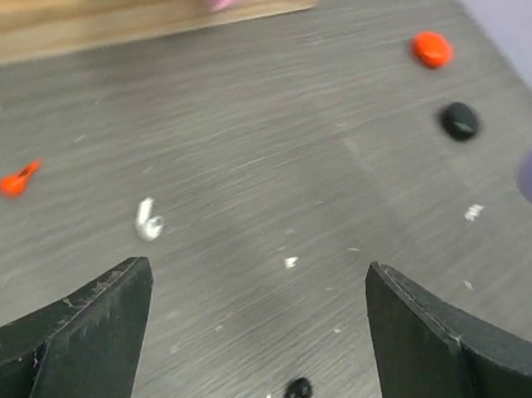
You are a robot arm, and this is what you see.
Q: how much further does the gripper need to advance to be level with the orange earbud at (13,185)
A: 0.13m
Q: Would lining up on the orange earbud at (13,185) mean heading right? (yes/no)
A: no
